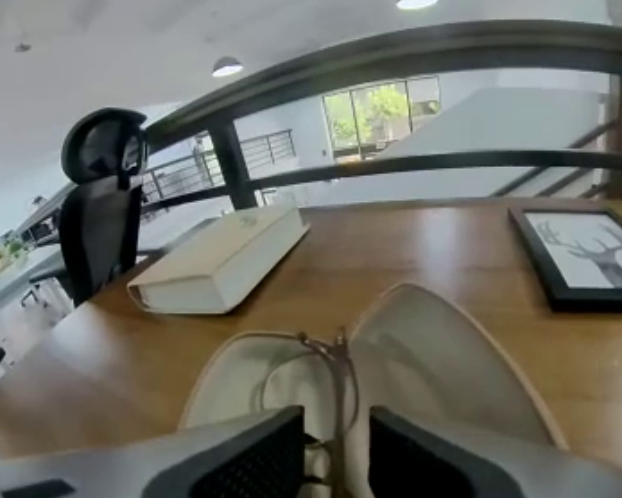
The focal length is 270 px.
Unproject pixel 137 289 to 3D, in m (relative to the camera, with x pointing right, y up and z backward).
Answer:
(-0.211, -0.046, -0.301)

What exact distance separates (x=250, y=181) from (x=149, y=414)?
1.929 feet

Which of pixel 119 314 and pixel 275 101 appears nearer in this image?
pixel 119 314

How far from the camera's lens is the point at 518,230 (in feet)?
0.84

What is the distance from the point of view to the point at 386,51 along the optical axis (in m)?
0.39

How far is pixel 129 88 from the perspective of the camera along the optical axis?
4141 millimetres

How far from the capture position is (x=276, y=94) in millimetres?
517

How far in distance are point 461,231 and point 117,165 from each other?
0.72m

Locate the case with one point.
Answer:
[457,359]

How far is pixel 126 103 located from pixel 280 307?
5.95 meters

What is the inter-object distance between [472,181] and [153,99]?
219.49 inches

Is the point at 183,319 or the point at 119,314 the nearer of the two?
the point at 183,319

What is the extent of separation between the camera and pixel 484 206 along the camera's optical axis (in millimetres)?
342

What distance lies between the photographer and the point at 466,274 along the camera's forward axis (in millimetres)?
223

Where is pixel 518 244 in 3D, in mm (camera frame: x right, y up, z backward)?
(219, 8, -240)

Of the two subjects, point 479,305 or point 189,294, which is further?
point 189,294

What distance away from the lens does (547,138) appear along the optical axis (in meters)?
1.30

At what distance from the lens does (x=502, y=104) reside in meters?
1.37

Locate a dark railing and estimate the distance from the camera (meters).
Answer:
[522,43], 0.288 meters
